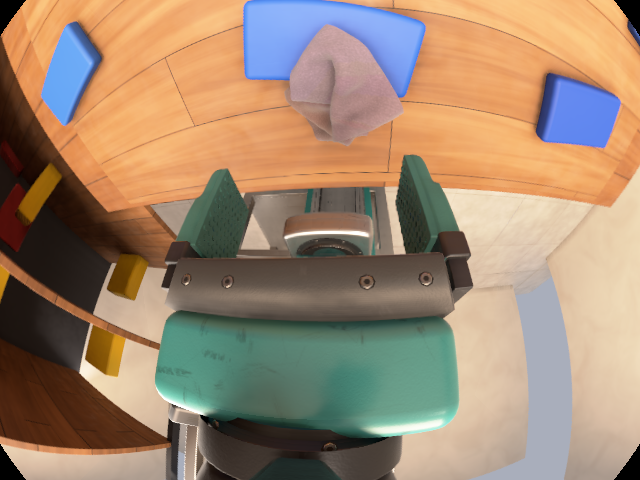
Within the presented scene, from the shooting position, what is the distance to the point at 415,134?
251mm

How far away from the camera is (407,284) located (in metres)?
0.061

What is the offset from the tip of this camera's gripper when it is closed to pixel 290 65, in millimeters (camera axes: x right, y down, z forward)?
(-26, -136, 47)

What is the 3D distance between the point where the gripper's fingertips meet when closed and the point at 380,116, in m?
0.108

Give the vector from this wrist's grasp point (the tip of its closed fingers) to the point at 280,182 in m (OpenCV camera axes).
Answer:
(-0.059, -0.057, 0.215)

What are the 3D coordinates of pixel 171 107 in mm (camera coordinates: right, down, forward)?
(-201, -179, 227)

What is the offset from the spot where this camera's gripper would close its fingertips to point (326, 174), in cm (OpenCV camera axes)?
(1.2, -6.3, 19.6)

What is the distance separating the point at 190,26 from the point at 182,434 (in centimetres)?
343.0

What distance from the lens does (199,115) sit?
24.3 cm

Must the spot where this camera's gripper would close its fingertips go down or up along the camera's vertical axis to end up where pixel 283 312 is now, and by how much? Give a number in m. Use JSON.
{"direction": "down", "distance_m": 0.052}

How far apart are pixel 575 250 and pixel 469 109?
8.399 feet

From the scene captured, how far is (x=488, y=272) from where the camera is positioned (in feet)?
6.656

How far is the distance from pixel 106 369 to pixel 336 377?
1.286 metres

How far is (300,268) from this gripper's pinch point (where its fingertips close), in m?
0.072

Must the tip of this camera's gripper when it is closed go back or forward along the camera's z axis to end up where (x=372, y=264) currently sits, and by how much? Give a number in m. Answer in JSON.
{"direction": "back", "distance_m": 0.061}

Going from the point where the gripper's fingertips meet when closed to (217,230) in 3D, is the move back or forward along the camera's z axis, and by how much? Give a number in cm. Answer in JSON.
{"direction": "back", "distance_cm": 2.0}

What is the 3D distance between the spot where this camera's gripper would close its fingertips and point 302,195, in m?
0.702

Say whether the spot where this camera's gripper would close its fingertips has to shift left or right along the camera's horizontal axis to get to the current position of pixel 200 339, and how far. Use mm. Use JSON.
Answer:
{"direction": "left", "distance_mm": 33}

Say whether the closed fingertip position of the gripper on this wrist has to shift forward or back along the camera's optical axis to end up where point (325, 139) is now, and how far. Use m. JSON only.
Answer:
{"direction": "forward", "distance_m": 0.132}

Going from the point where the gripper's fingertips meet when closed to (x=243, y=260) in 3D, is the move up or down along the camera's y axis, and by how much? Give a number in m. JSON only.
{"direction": "down", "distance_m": 0.039}
